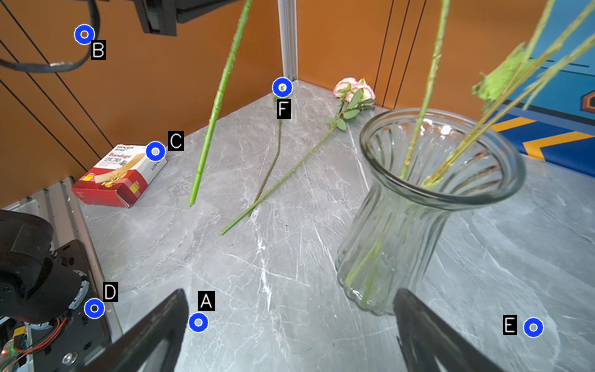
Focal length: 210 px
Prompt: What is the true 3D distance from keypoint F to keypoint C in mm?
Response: 395 millimetres

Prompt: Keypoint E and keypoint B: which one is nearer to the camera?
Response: Keypoint E

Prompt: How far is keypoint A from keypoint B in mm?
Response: 546 millimetres

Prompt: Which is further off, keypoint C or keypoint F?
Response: Keypoint F

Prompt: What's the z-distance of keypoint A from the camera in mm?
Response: 272 millimetres

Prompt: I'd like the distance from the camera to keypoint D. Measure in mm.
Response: 286 millimetres

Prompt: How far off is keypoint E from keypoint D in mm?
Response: 558 millimetres

